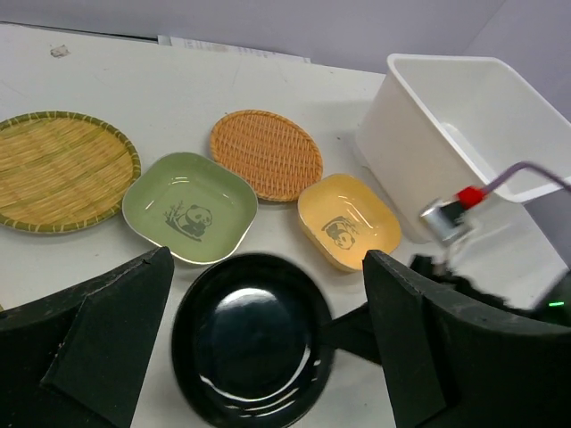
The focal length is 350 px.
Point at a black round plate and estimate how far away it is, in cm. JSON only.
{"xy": [252, 365], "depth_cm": 31.0}
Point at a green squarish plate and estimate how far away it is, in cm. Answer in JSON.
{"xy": [189, 205], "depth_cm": 45.6}
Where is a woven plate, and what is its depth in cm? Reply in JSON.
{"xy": [68, 165], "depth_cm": 42.0}
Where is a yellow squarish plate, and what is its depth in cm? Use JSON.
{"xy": [343, 218], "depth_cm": 53.2}
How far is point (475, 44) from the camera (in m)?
0.856
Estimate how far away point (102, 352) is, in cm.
9.4
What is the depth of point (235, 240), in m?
0.435
